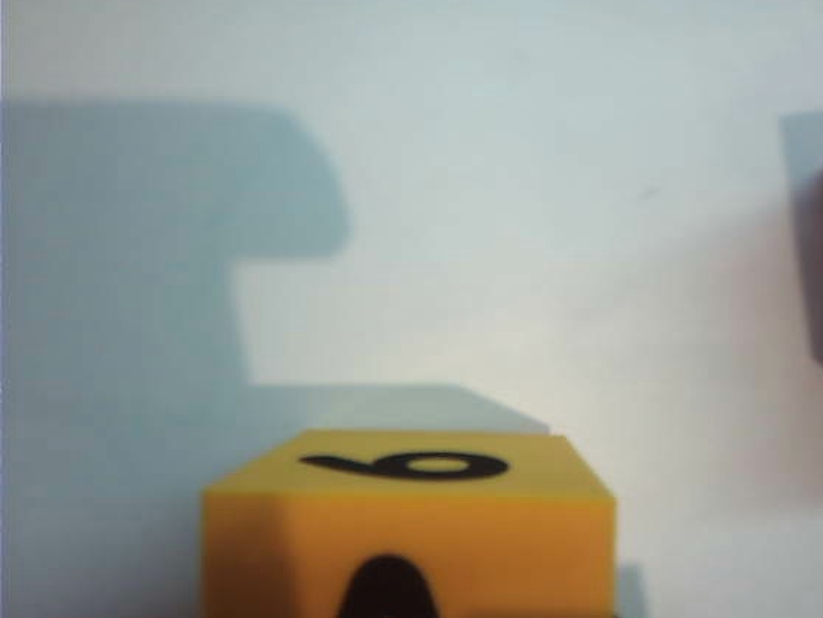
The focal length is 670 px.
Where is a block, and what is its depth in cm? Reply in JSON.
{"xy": [444, 550], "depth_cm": 7.8}
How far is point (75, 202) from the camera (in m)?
0.122
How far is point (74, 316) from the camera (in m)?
0.122
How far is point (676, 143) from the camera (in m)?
0.136
